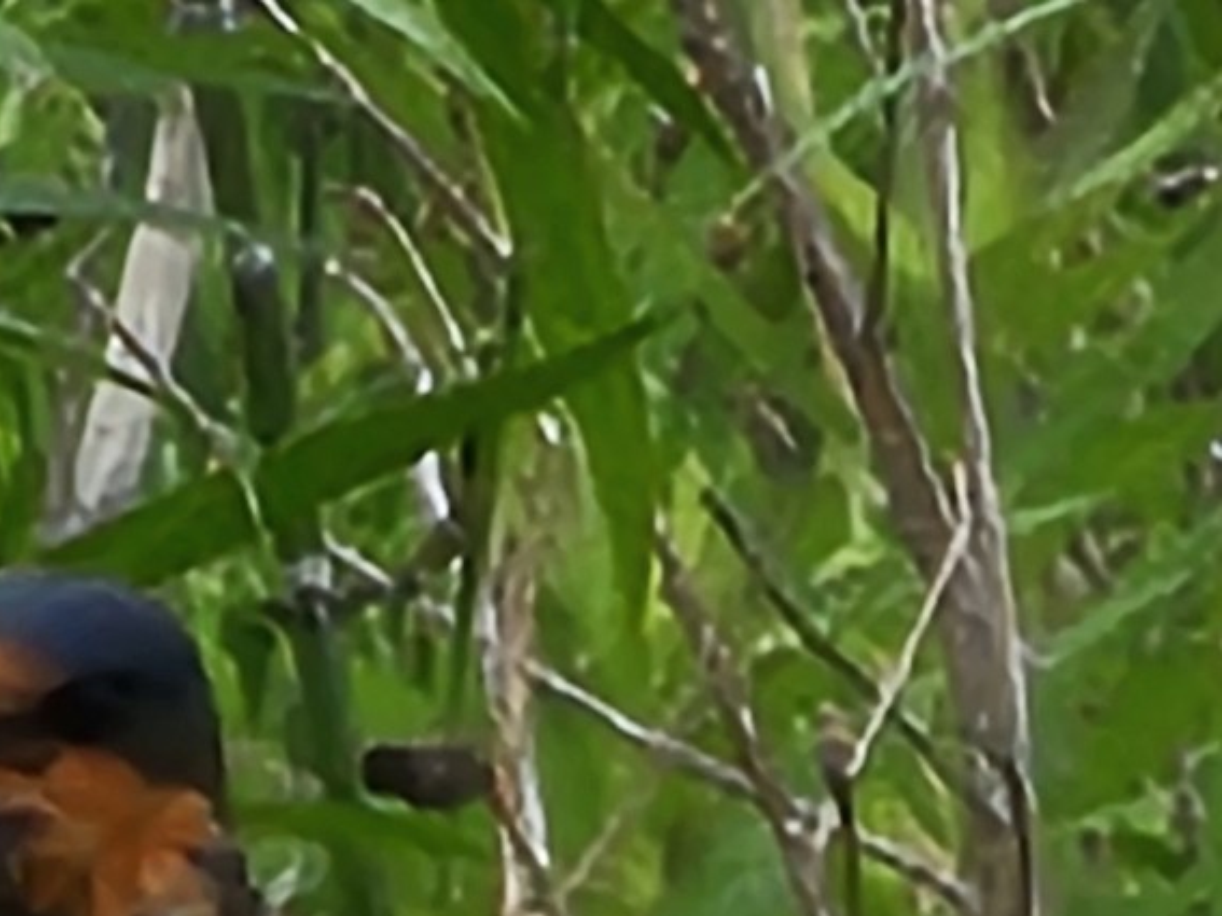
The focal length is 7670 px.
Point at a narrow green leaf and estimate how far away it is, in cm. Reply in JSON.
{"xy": [328, 464], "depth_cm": 66.5}
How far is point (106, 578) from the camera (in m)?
0.694
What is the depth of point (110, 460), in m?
0.861
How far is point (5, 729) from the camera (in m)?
0.686
